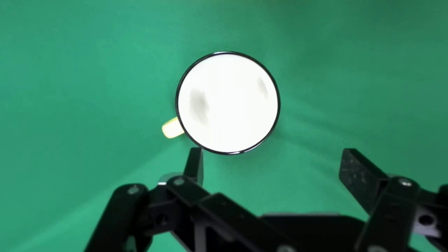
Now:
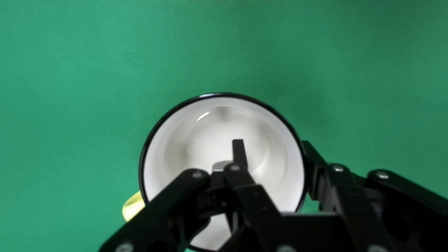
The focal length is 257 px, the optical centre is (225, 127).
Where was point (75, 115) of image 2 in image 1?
[124, 64]
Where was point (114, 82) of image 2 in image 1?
[151, 41]
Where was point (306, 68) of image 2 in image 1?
[293, 35]
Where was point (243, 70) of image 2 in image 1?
[245, 35]
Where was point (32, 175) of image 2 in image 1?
[94, 106]
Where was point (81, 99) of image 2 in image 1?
[128, 53]
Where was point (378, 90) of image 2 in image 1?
[348, 55]
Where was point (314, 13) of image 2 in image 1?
out of view
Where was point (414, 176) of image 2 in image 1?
[370, 122]
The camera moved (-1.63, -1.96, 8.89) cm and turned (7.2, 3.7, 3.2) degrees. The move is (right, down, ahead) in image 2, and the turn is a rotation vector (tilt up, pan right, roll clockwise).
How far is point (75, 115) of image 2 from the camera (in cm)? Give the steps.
Same point in image 1: (124, 64)
Lens distortion: small
Without the rotation = (124, 64) rotated by (-7.2, -3.7, -3.2) degrees = (104, 102)
Shift in x = 104 − 75 = 29 px
Pixels from centre = 104 − 225 = -121 px
Depth = (focal length × move right − pixels from centre × move ahead) ÷ shift = (257 × (-1.63) − (-121) × 8.89) ÷ 29 = (-418.91 − (-1075.69)) ÷ 29 = 656.78 ÷ 29 = 22.6 cm
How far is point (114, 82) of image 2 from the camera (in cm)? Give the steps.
Same point in image 1: (151, 41)
Lens distortion: small
Without the rotation = (151, 41) rotated by (-7.2, -3.7, -3.2) degrees = (132, 79)
Shift in x = 132 − 114 = 18 px
Pixels from centre = 132 − 225 = -93 px
Depth = (focal length × move right − pixels from centre × move ahead) ÷ shift = (257 × (-1.63) − (-93) × 8.89) ÷ 18 = (-418.91 − (-826.77)) ÷ 18 = 407.86 ÷ 18 = 22.7 cm
